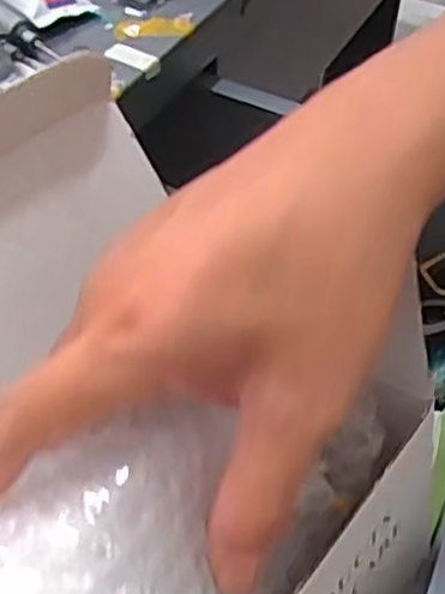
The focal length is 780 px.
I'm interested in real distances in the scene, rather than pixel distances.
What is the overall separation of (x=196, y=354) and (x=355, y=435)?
83 mm

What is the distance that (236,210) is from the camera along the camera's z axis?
21.8 centimetres

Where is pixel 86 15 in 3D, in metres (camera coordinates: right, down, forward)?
(-0.078, -0.164, 0.465)

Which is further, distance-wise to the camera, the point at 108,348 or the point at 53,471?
the point at 53,471

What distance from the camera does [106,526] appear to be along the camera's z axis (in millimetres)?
224

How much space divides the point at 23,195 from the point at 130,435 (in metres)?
0.098

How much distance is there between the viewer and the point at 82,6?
0.464 m

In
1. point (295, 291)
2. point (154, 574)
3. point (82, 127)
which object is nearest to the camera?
point (295, 291)

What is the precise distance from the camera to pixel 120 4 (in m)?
0.483

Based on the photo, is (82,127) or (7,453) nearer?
(7,453)

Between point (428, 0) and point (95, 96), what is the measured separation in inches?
81.40

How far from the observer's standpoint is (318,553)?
27.0 centimetres

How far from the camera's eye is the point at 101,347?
8.53 inches

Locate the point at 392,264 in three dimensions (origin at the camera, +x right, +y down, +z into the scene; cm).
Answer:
(4.8, -0.9, 21.8)

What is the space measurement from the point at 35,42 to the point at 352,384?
0.997ft

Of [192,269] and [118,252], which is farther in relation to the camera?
[118,252]

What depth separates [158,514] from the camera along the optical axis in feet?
0.767

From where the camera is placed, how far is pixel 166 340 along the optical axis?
210 mm

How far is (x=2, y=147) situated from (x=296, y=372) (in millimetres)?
133

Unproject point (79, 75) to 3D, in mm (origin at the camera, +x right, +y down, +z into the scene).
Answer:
(-51, -79, 285)

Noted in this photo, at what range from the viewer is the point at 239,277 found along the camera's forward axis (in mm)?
208

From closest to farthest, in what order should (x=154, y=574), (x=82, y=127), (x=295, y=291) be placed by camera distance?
(x=295, y=291) → (x=154, y=574) → (x=82, y=127)

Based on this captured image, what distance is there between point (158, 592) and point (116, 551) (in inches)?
0.74
